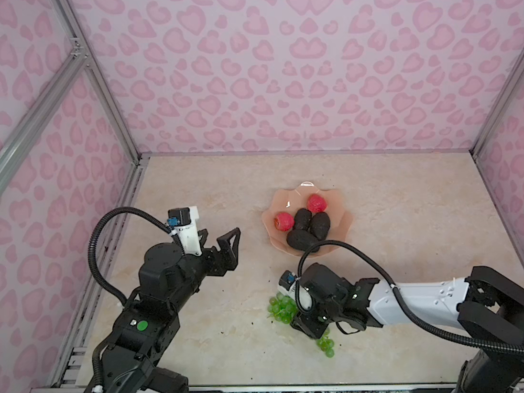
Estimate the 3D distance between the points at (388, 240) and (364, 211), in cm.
11.4
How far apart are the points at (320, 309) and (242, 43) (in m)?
0.707
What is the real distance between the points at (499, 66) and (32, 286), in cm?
132.0
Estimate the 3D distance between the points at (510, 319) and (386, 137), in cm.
82.4
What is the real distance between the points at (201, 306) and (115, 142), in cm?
62.6
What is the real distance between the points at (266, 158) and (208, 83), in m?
0.313
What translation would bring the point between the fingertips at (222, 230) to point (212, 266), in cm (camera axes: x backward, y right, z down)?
9.1, 0.0, 5.4
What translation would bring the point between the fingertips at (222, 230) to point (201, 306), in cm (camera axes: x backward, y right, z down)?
-13.8, -7.8, 20.8
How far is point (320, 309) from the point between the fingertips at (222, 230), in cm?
26.4
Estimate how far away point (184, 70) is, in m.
1.030
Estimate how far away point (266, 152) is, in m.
1.257
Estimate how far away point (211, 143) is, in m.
1.241
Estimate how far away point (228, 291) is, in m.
0.923
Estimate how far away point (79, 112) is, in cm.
97.1
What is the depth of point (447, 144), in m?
1.255
